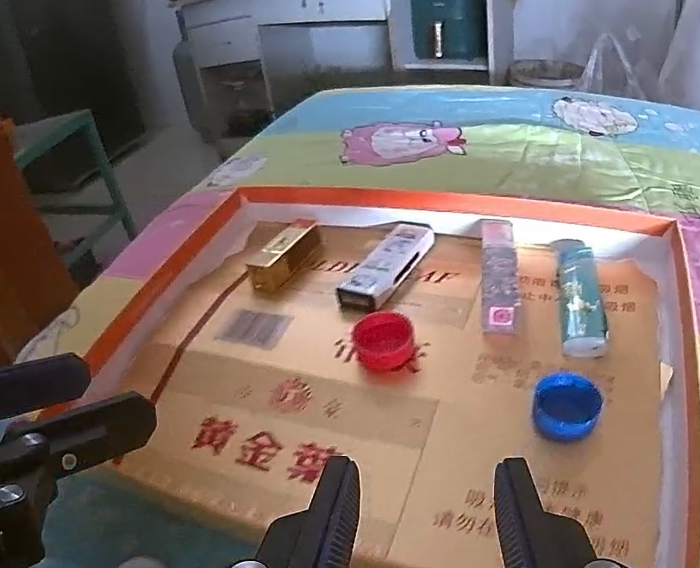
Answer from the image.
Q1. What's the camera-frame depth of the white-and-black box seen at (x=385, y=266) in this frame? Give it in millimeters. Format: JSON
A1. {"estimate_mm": 302}

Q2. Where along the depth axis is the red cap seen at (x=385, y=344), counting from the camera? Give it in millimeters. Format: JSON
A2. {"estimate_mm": 263}

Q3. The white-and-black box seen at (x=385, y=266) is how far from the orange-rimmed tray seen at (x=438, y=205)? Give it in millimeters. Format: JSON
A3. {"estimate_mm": 60}

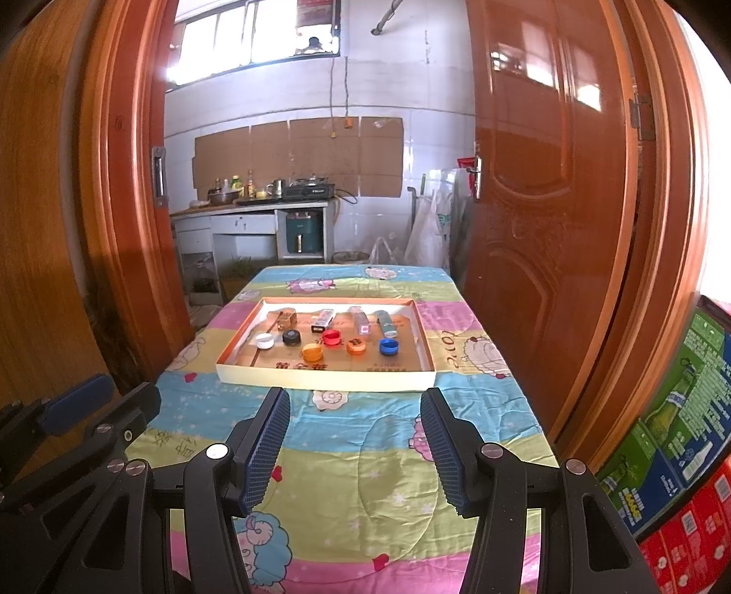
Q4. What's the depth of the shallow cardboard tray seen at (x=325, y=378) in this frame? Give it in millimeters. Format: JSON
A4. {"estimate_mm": 363}

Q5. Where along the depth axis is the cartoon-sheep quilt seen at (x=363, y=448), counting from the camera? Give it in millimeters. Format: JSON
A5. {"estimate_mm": 286}

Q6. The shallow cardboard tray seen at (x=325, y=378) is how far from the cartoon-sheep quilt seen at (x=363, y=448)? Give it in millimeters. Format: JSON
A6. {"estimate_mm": 108}

